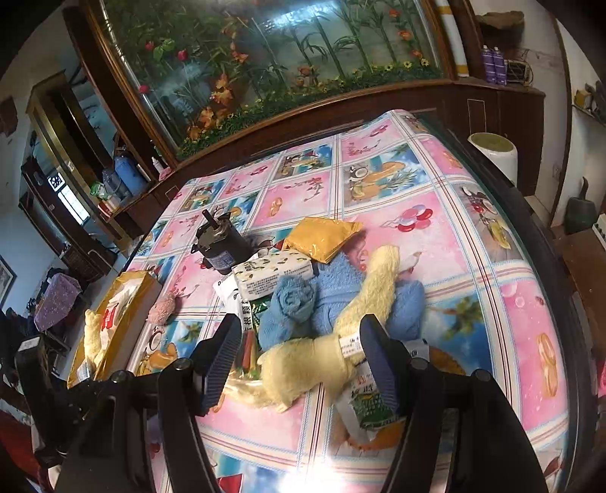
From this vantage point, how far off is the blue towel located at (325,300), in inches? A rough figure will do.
8 inches.

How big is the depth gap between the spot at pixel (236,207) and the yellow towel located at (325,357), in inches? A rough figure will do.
12 inches.

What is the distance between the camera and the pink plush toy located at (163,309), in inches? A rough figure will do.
11 inches.

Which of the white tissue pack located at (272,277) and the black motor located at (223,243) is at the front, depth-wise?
The white tissue pack.

